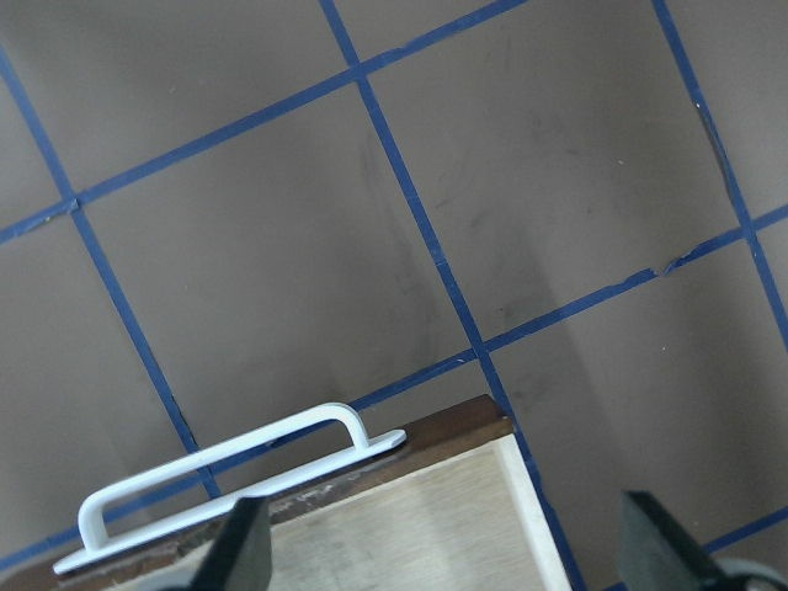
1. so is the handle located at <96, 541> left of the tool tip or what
Yes
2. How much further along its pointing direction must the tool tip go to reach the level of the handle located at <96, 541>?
Looks like 5.4 in.
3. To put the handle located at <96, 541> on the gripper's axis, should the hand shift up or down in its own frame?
Go down.
